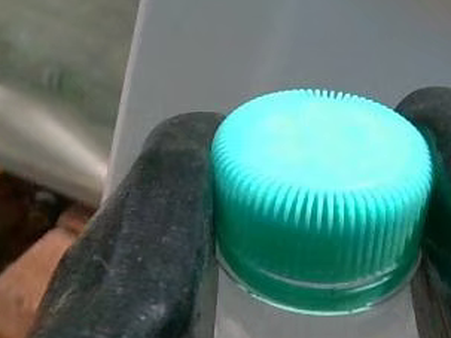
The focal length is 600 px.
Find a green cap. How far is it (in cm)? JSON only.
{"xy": [323, 173], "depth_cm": 7.4}
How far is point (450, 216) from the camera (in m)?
0.07
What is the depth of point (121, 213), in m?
0.07
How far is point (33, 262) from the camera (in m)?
0.57
